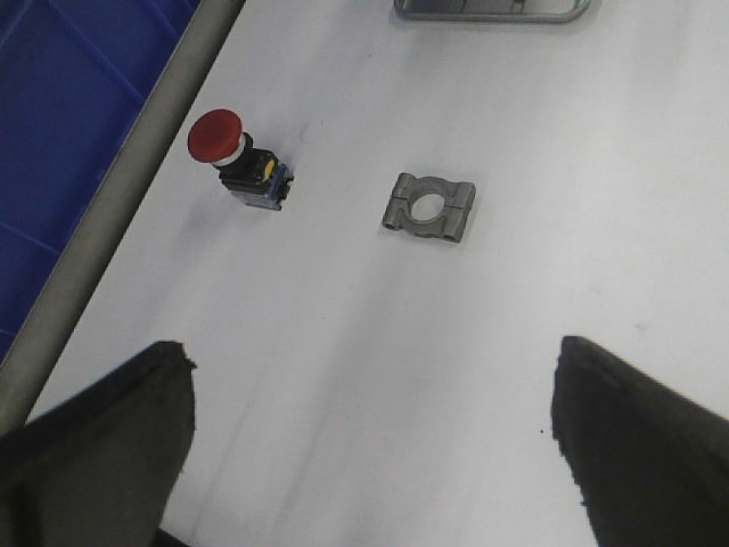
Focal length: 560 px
How much distance separates the camera from the point at (645, 260)?
31 centimeters
In this image, which is closer: the point at (40, 523) or the point at (425, 335)?
the point at (40, 523)
Say the depth of the point at (654, 52).
35 centimeters
Pick the farther one: the point at (427, 271) or the point at (264, 225).
the point at (264, 225)
